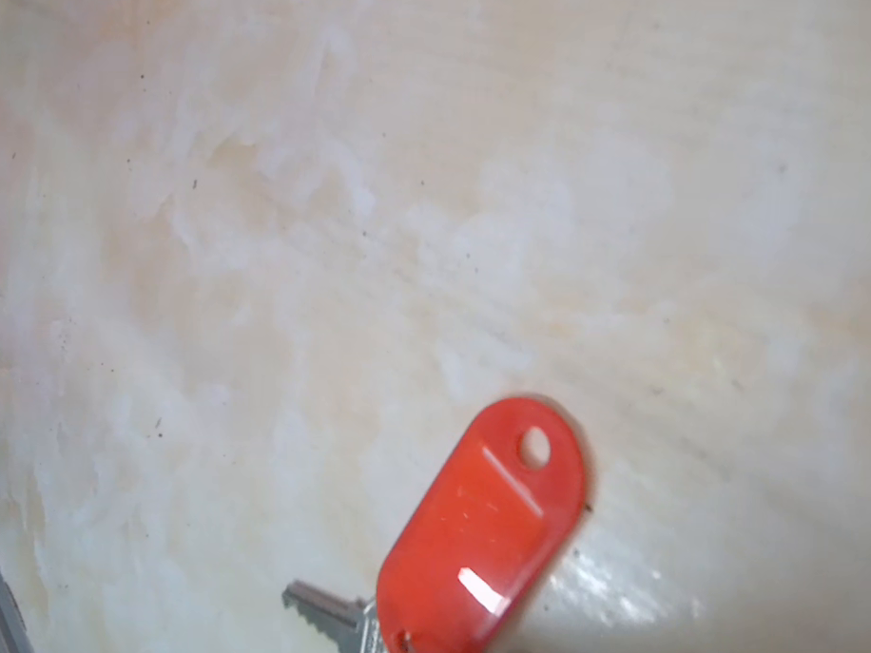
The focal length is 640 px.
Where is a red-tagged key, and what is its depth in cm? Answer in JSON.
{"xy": [493, 520], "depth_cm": 9.8}
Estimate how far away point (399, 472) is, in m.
0.12
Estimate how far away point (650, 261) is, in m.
0.09
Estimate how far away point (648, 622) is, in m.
0.09
